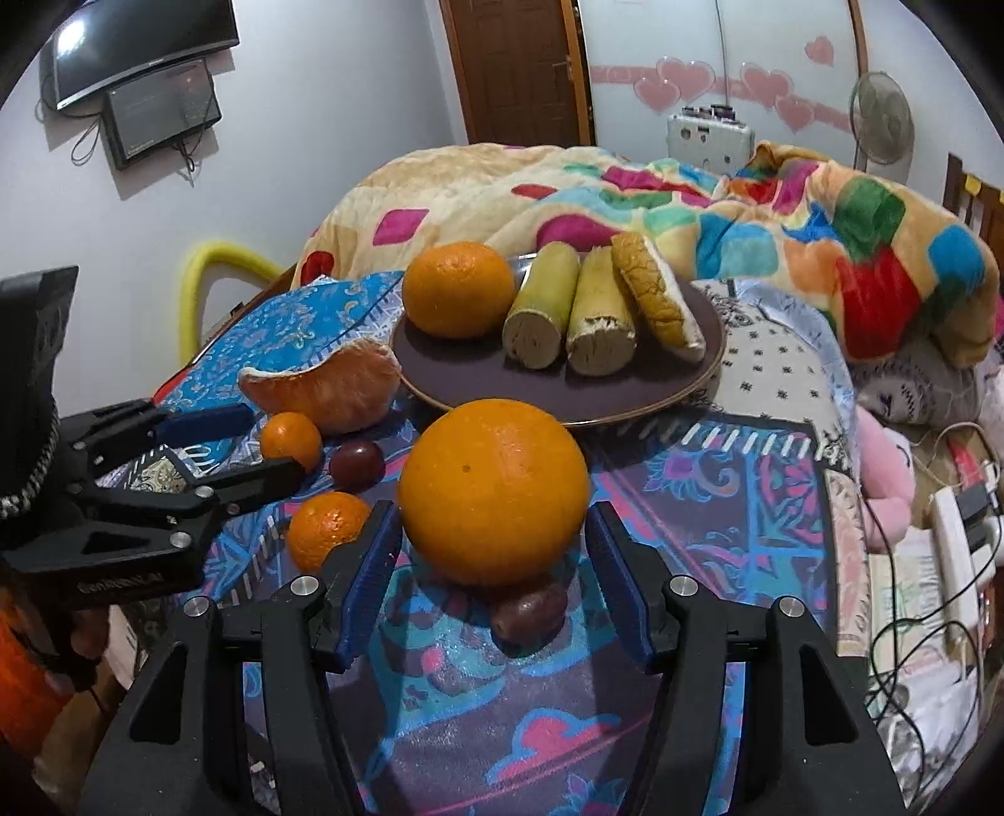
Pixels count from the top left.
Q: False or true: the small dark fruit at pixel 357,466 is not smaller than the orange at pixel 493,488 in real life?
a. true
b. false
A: b
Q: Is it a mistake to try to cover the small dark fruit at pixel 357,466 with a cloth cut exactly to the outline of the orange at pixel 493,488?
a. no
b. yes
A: a
